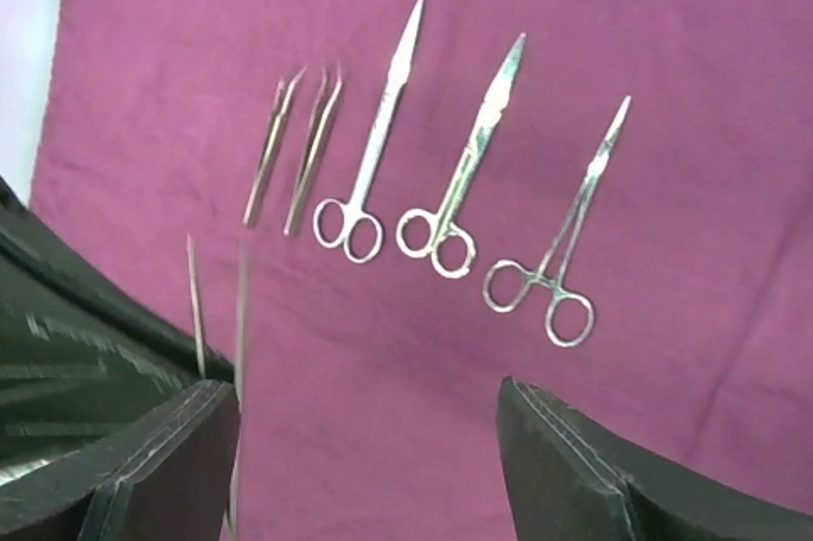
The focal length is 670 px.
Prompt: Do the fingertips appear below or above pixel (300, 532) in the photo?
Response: above

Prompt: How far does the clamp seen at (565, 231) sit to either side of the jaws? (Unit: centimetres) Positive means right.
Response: 10.5

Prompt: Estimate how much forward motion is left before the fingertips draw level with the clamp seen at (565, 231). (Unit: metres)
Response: 0.166

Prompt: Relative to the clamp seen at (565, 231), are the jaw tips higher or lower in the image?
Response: lower

